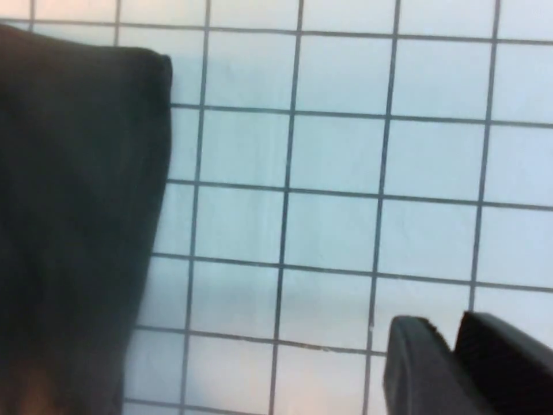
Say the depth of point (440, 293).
0.264 metres
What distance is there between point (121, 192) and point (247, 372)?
0.115 metres
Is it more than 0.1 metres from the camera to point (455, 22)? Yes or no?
Yes
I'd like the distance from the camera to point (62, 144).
0.274 metres
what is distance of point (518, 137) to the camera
0.259 metres
